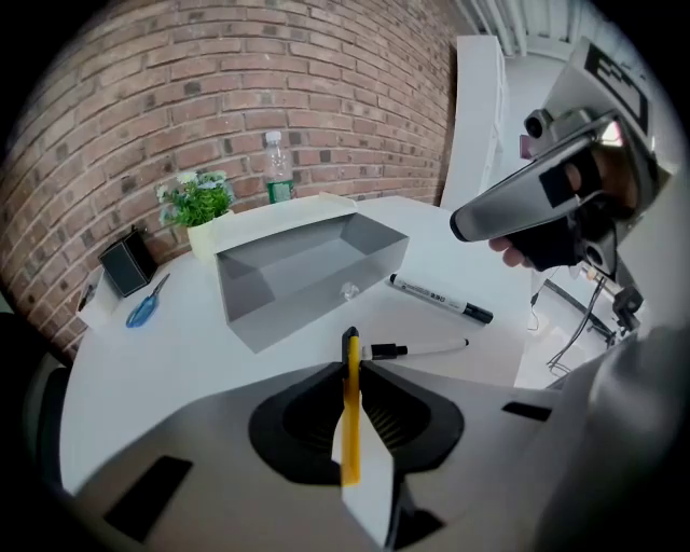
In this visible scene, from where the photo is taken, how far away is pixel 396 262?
241 millimetres

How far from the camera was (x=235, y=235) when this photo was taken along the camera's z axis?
0.658ft

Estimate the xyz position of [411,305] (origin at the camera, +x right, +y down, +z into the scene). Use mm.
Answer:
(83, 35, 202)

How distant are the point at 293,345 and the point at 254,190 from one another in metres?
0.447

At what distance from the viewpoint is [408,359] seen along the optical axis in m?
0.147

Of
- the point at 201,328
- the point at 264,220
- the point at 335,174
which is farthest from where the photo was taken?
the point at 335,174

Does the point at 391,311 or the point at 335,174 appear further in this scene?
the point at 335,174

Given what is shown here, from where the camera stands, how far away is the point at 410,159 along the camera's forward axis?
28.12 inches

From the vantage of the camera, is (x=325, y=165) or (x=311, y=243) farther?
(x=325, y=165)

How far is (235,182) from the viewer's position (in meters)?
0.348

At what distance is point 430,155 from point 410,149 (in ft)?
0.828

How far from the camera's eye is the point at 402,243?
0.220m

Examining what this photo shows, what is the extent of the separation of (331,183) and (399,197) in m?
0.344

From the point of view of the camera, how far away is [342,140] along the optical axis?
467 mm

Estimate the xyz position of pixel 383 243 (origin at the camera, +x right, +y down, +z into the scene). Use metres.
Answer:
(0.058, -0.058, 0.258)

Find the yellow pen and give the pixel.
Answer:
[350, 431]

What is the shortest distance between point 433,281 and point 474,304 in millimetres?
70

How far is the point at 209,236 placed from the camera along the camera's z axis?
184mm
